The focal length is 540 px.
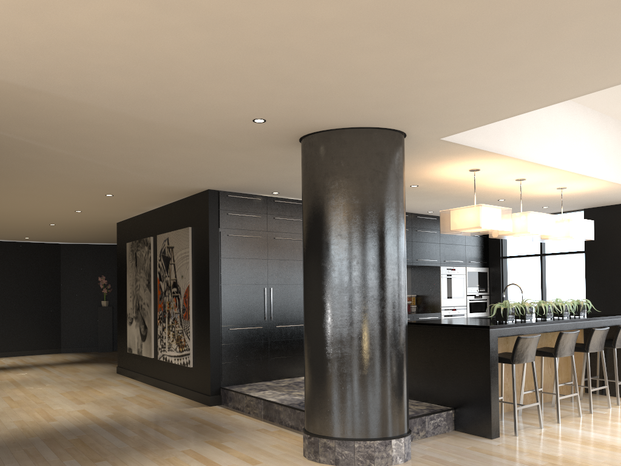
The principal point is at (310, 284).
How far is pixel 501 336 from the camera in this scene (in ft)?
16.9

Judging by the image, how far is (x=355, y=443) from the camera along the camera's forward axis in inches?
169

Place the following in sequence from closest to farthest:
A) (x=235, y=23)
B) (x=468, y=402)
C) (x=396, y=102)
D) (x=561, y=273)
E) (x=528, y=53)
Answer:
(x=235, y=23) → (x=528, y=53) → (x=396, y=102) → (x=468, y=402) → (x=561, y=273)

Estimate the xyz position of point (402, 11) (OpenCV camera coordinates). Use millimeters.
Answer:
(443, -1304, 2563)

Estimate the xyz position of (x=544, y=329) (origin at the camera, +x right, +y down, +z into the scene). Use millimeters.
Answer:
(2467, 472, 5634)

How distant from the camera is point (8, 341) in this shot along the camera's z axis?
496 inches

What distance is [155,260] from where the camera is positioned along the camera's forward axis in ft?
27.0

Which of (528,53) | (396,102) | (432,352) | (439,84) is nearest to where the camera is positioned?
(528,53)

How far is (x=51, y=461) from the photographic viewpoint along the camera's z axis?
4546 mm

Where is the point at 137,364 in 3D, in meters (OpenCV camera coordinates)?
(-2.85, 1.33, 8.84)

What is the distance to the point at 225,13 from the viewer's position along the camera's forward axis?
255cm

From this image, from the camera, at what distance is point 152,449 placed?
191 inches

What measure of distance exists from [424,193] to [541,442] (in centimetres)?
363

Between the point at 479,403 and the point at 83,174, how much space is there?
479 cm

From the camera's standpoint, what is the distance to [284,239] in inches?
292

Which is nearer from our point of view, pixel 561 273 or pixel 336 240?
pixel 336 240

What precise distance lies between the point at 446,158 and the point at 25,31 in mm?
3866

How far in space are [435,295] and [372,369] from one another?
548 centimetres

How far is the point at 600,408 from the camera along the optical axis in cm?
632

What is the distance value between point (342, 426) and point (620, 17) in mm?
3244

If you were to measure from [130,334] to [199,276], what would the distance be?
109 inches

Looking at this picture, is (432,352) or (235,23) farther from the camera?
(432,352)

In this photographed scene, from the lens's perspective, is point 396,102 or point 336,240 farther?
point 336,240
